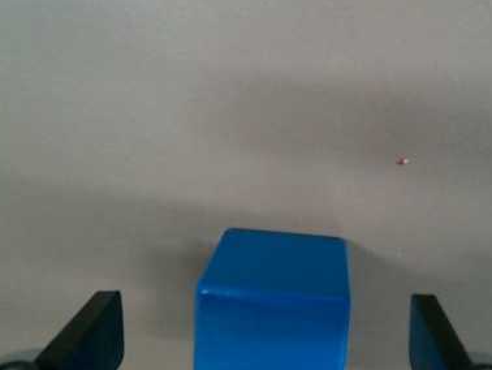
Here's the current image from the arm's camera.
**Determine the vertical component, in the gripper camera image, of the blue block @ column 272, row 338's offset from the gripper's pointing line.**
down 0.8 centimetres

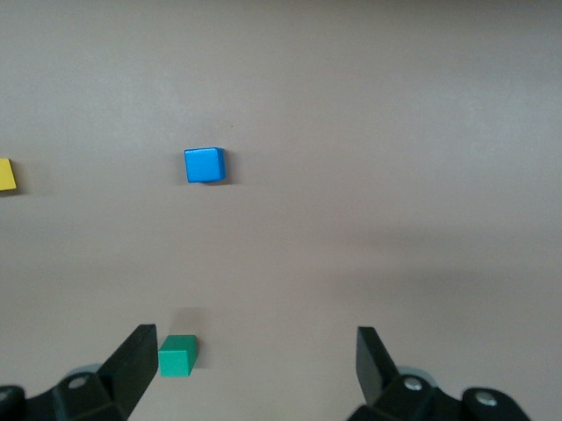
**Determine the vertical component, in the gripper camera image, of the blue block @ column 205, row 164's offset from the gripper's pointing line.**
up 9.0 centimetres

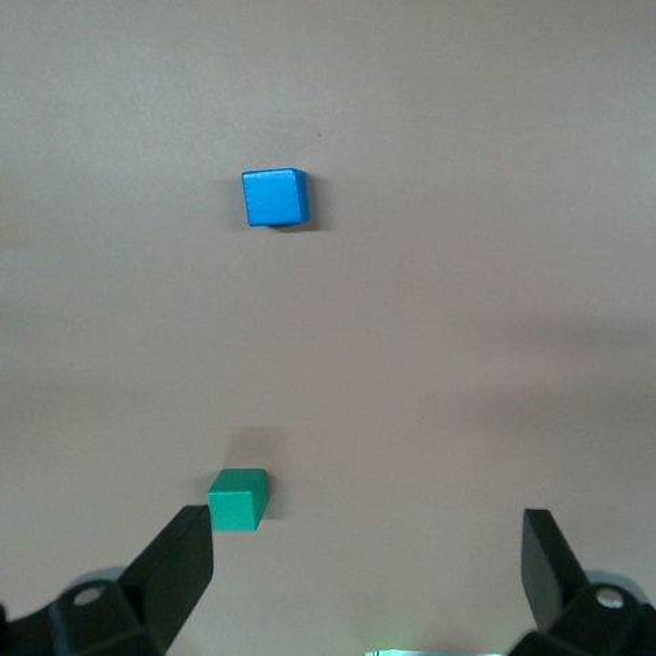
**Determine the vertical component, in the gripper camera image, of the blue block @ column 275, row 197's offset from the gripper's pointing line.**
up 14.3 centimetres

